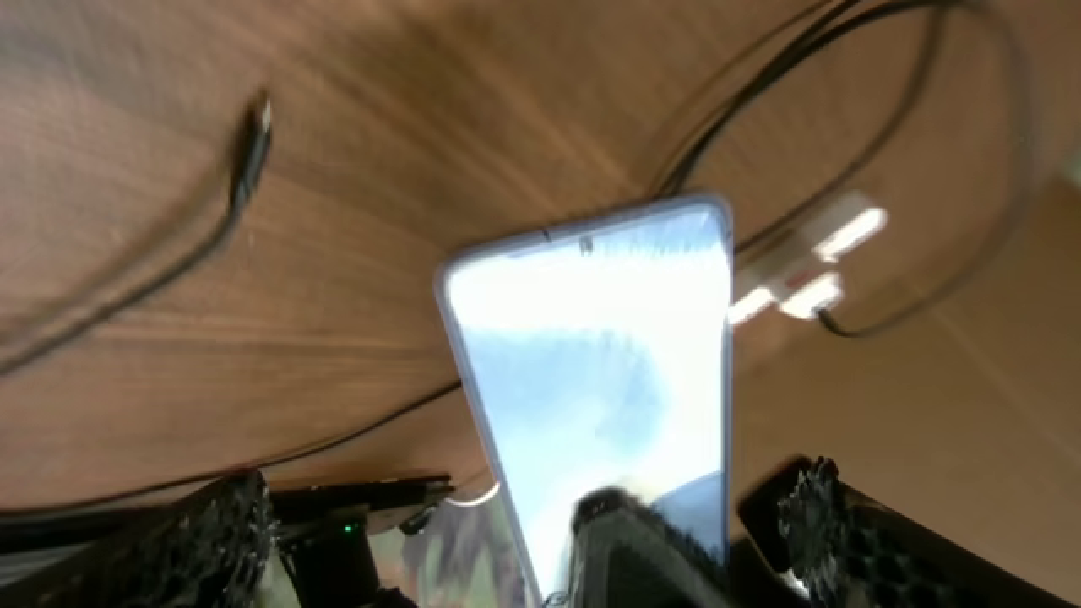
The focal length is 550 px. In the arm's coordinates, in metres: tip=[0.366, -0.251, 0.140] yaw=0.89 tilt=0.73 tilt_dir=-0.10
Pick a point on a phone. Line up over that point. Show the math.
Phone: at (583, 304)
Spot straight below the gripper: (324, 29)
Gap right in the image ≈ 0.032 m
Gap up in the image ≈ -0.019 m
Image right, in the arm's axes = (cos(yaw), sin(yaw)) = (cos(0.89), sin(0.89)) = (0.629, 0.777)
Image up, in the arm's axes = (-sin(yaw), cos(yaw)) = (-0.777, 0.629)
Move = gap right × image right + gap up × image up = 0.032 × (0.629, 0.777) + (-0.019) × (-0.777, 0.629) = (0.035, 0.013) m
Target = tip + move = (0.366, -0.251) + (0.035, 0.013) = (0.401, -0.238) m
Length of the move = √(0.035² + 0.013²) = 0.037 m
Lined up before the move (within 0.02 m)? 0.037 ≥ 0.02, so no
